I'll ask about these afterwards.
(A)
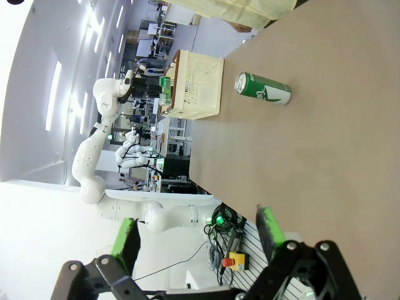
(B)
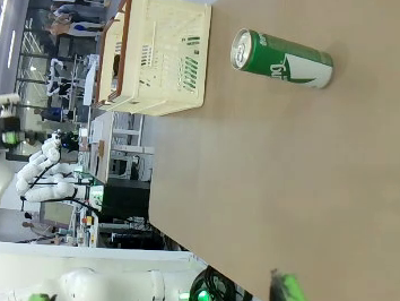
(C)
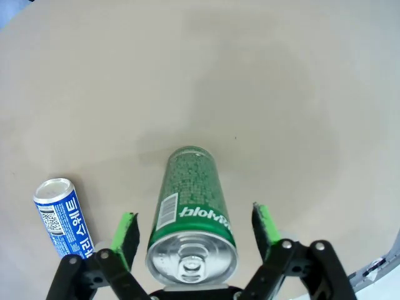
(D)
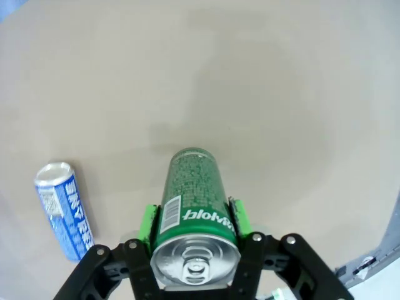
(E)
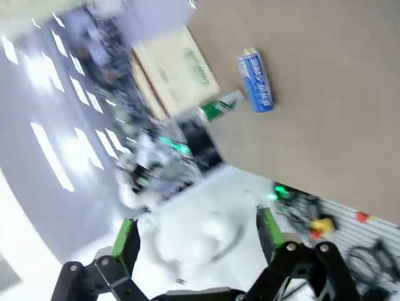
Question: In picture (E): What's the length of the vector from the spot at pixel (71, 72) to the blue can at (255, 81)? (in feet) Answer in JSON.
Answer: {"value_ft": 17.9}

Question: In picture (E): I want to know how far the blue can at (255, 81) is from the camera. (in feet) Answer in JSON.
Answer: {"value_ft": 1.5}

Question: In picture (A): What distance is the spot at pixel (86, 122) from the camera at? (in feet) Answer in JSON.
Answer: {"value_ft": 16.6}

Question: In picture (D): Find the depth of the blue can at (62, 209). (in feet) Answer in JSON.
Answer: {"value_ft": 0.7}

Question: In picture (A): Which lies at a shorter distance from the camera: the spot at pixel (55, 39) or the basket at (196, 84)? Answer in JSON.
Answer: {"value": "basket at (196, 84)"}

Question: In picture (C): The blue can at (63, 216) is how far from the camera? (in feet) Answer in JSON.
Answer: {"value_ft": 0.7}

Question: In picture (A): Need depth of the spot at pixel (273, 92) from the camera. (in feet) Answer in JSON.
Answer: {"value_ft": 1.6}

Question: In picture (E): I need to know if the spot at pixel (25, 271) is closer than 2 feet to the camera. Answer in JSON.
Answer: {"value": false}

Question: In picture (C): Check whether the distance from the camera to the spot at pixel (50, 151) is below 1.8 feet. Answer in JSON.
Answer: {"value": true}

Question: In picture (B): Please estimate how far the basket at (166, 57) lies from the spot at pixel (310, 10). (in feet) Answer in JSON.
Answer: {"value_ft": 1.3}

